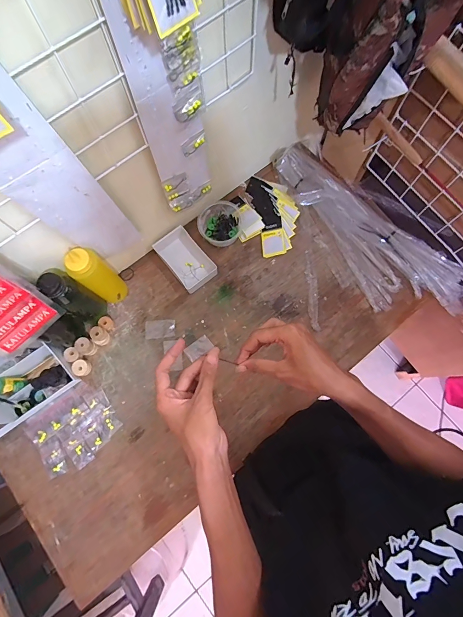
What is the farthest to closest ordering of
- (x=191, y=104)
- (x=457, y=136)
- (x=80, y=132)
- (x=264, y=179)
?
(x=264, y=179)
(x=457, y=136)
(x=191, y=104)
(x=80, y=132)

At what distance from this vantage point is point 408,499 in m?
0.341

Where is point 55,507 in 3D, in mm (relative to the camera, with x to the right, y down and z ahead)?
(-343, 388, 638)

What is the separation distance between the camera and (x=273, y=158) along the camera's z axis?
78.9 centimetres

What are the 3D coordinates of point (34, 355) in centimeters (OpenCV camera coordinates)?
(-42.2, 10.2, 70.0)

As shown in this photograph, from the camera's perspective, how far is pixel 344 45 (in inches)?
18.10

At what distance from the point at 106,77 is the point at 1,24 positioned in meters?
0.117

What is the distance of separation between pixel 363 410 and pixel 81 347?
556 millimetres

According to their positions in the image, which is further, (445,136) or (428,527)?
(445,136)

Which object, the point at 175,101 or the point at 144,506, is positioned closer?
the point at 175,101

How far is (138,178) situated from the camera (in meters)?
0.564

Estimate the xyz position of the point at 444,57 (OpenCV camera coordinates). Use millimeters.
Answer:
(312, -369, 480)

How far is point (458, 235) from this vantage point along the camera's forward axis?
70.7 centimetres

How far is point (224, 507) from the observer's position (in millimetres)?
367

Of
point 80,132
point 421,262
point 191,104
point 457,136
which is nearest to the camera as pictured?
point 80,132

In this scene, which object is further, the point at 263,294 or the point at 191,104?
the point at 263,294

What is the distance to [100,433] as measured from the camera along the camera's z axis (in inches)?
26.40

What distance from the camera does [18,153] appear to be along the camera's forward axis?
0.375m

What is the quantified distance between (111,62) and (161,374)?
0.379m

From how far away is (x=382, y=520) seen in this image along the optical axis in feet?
1.027

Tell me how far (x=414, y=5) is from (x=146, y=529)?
0.921m

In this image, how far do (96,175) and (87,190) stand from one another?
26mm

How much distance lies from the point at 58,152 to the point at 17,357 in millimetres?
437
